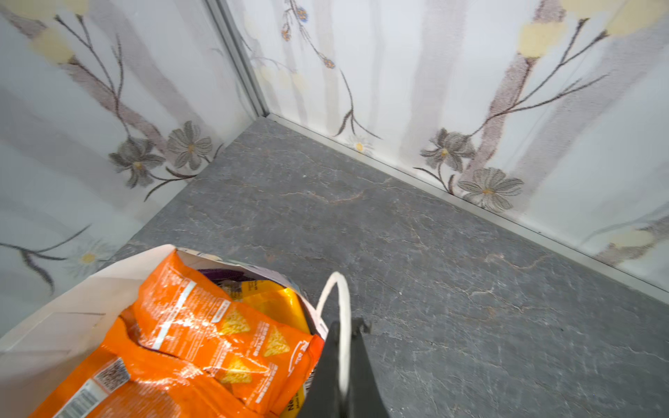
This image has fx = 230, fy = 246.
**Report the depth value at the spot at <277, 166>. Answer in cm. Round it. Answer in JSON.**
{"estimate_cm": 56}

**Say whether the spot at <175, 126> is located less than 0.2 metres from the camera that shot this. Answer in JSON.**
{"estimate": false}

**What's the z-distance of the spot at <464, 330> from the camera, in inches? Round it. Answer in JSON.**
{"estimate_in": 14}

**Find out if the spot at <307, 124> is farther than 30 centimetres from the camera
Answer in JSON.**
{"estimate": true}

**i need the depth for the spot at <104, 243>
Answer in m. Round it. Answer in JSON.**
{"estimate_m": 0.47}

